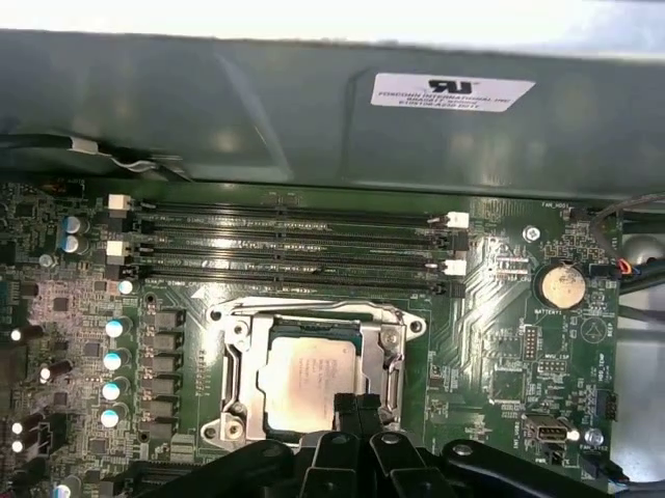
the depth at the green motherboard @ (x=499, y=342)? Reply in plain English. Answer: The green motherboard @ (x=499, y=342) has a depth from the camera of 0.194 m.
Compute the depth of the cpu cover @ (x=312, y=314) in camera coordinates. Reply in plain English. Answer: The cpu cover @ (x=312, y=314) is at a depth of 0.192 m.
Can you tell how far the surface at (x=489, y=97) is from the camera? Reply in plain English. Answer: Judging by eye, the surface at (x=489, y=97) is 0.084 m from the camera.
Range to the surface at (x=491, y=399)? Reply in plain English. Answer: The surface at (x=491, y=399) is at a depth of 0.194 m.
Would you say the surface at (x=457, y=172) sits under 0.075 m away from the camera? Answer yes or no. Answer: no
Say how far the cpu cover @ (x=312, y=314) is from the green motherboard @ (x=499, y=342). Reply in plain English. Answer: The distance of the cpu cover @ (x=312, y=314) from the green motherboard @ (x=499, y=342) is about 0.089 m.
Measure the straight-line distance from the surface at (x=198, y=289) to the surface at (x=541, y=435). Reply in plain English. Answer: The surface at (x=198, y=289) and the surface at (x=541, y=435) are 0.170 m apart.
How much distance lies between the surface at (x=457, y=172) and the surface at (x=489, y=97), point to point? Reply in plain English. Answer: Measured in 3D, the distance from the surface at (x=457, y=172) to the surface at (x=489, y=97) is 0.071 m.
